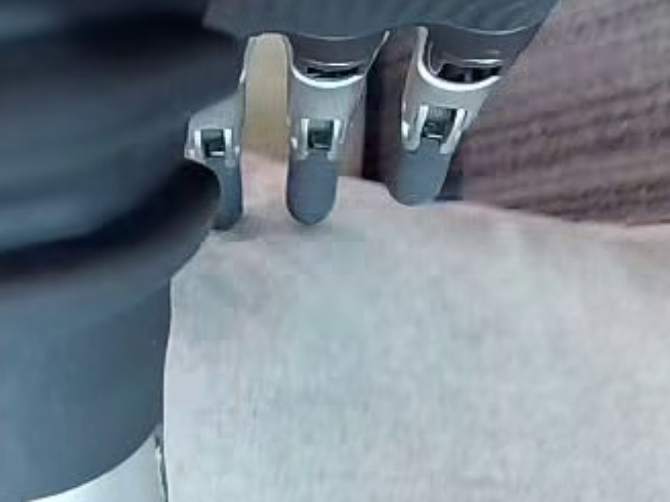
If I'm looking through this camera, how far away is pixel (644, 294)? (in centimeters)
Roughly 21.4 cm.
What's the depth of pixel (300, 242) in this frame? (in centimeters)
About 20.2 cm from the camera.
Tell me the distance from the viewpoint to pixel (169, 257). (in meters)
Close to 0.065 m.
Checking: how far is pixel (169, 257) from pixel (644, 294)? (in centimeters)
Approximately 18.7 cm.
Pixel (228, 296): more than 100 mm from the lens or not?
yes
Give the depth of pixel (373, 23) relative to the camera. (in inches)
Roughly 3.9 in.
